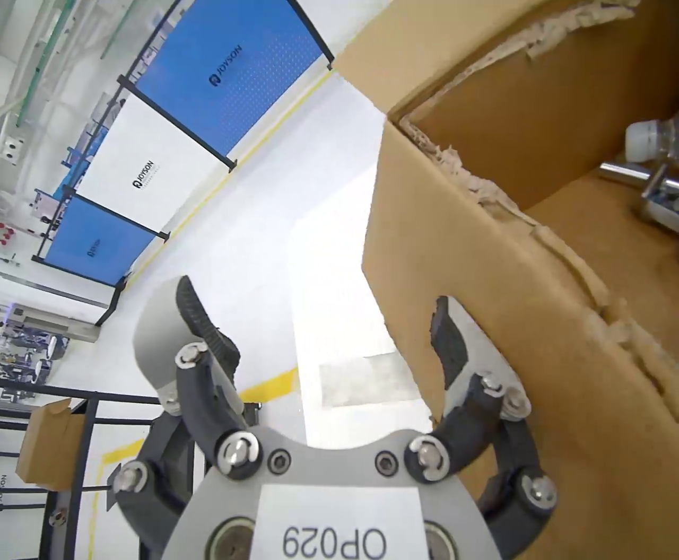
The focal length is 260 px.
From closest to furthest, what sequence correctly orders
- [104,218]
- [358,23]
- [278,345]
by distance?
1. [278,345]
2. [358,23]
3. [104,218]

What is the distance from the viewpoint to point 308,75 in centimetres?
224.6

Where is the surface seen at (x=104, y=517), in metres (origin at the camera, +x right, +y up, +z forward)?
(-1.616, -1.671, 1.606)

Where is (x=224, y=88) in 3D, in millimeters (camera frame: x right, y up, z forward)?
(-943, 1768, 2196)

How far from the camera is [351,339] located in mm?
301

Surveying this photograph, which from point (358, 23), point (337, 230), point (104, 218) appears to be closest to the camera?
point (337, 230)

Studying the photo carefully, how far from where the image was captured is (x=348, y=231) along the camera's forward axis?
0.37m

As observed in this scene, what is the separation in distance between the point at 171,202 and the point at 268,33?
2.03 meters

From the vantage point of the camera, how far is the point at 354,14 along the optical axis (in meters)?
1.94

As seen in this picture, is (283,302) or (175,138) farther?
(175,138)

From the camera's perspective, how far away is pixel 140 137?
2.37 m

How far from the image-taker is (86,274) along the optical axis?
11.246ft

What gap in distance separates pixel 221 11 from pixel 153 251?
2.80 m

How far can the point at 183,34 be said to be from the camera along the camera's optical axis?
1842mm

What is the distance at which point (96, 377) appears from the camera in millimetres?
2826

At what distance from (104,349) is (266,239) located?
9.483ft

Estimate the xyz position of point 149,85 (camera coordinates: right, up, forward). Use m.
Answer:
(-1.558, 1.737, 2.055)

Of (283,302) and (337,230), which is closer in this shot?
(337,230)

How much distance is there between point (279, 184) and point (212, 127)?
120.4 cm

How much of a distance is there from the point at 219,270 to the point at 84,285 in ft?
9.52

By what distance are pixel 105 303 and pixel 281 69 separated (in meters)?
3.75

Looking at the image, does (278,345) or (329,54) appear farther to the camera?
(329,54)

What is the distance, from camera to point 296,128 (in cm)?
218.1
